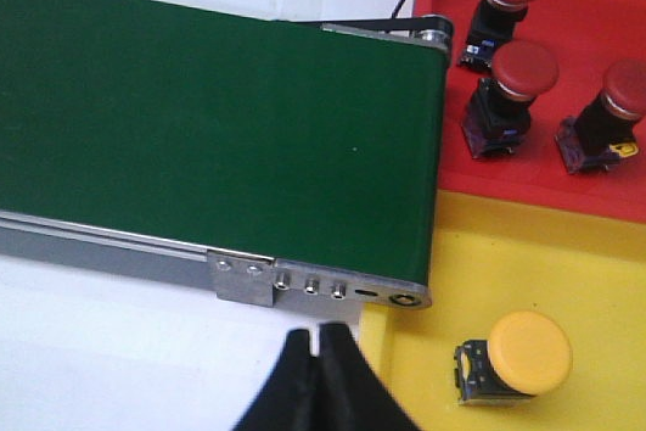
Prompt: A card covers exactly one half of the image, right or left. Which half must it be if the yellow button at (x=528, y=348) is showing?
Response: Left.

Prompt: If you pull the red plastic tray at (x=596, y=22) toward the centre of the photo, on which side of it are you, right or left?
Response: Left.

